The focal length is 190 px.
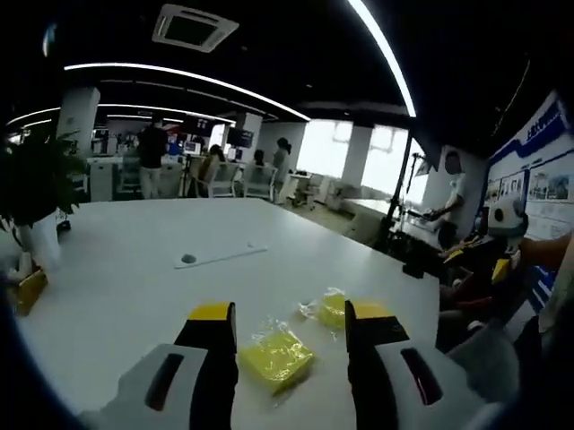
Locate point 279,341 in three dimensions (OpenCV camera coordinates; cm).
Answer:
(-1.7, 18.9, 23.6)

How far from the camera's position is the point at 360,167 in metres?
4.796

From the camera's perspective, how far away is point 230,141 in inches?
132.59

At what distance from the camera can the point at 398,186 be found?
3.013 feet

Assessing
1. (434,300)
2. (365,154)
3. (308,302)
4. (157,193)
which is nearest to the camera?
(308,302)

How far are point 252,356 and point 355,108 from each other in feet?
15.338

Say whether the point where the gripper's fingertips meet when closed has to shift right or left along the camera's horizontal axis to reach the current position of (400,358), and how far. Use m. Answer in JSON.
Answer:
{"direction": "right", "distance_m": 0.039}

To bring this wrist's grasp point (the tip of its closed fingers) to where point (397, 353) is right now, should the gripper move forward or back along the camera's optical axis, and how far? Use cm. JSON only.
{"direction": "back", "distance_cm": 7.9}

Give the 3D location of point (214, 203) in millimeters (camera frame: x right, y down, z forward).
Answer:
(-408, -60, 960)

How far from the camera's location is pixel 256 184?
304.7cm

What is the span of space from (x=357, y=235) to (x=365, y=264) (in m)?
2.845

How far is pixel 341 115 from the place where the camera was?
15.756 feet

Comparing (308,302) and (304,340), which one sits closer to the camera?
(304,340)

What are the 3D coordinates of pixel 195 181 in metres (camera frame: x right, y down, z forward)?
(-1.455, -0.510, 2.590)

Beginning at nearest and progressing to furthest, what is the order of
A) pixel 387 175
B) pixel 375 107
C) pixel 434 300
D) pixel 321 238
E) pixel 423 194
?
1. pixel 434 300
2. pixel 321 238
3. pixel 375 107
4. pixel 423 194
5. pixel 387 175

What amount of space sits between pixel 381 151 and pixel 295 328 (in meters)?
5.067

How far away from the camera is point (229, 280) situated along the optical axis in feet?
1.341

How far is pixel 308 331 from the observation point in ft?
1.024

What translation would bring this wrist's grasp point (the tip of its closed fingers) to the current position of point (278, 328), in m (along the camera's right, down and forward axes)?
(-0.021, 0.160, 0.182)

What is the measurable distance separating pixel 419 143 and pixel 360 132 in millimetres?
4781

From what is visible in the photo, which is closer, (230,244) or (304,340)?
(304,340)

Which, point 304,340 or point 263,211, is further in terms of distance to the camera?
point 263,211

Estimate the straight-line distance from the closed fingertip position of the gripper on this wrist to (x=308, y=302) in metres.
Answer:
0.313

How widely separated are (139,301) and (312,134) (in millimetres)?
6123

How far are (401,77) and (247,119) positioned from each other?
5363 mm

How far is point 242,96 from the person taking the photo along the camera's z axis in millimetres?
4672

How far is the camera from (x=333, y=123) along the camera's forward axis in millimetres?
5201
